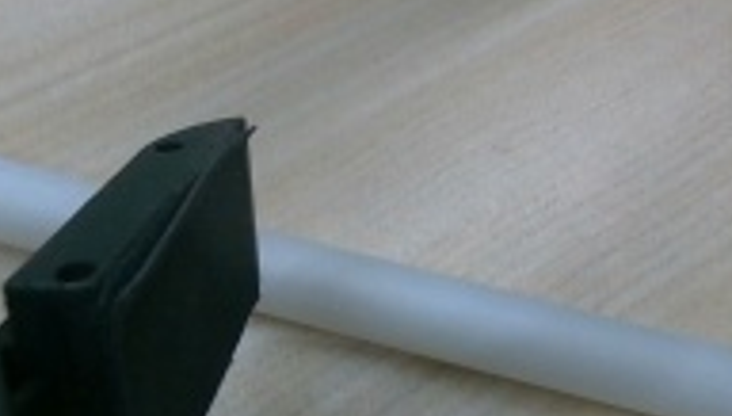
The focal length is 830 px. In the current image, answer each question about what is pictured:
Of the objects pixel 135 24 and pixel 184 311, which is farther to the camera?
pixel 135 24

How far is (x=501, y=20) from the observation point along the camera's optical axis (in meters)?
0.155

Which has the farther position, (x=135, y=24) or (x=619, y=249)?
(x=135, y=24)

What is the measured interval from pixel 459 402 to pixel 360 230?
31 mm

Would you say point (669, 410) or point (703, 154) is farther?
point (703, 154)

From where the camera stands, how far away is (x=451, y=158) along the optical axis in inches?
5.61

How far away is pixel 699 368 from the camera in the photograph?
122 mm

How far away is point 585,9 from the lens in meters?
0.156

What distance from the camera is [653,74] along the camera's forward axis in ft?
0.490

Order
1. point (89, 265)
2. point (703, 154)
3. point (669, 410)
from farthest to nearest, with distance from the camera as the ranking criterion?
point (703, 154), point (669, 410), point (89, 265)

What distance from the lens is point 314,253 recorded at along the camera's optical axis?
129mm

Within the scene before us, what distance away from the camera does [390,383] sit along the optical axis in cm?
12.7

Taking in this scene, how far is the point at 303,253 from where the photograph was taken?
0.129m

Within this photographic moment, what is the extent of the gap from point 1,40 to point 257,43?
0.148 feet

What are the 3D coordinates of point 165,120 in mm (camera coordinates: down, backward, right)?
(-15, -147, -34)

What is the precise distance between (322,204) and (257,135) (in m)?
0.017

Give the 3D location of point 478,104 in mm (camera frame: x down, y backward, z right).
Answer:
(-19, -147, 20)

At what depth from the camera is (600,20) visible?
15.5cm

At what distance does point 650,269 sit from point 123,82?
0.316 ft

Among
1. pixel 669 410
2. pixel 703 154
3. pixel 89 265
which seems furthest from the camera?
pixel 703 154

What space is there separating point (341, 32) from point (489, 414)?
0.073 m

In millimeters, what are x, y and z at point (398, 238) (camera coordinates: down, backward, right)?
(5, -137, 6)

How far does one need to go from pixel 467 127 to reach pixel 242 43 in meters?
0.044
